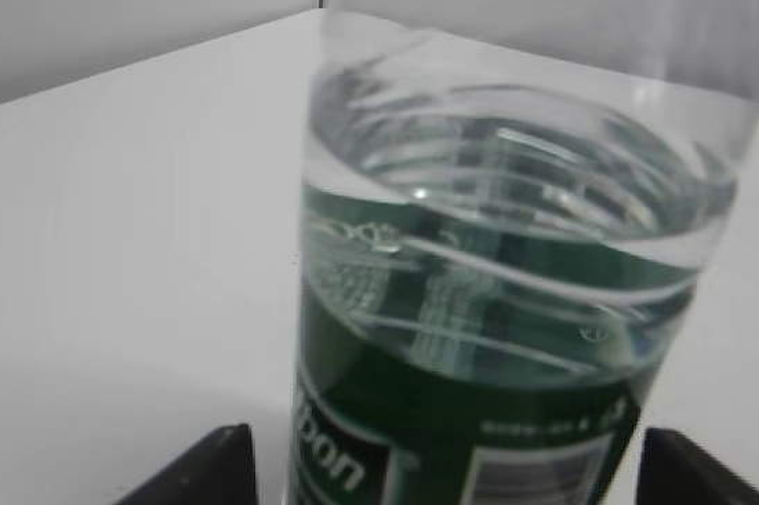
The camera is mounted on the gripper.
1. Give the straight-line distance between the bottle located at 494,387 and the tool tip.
0.041 metres
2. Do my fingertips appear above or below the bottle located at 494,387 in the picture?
below
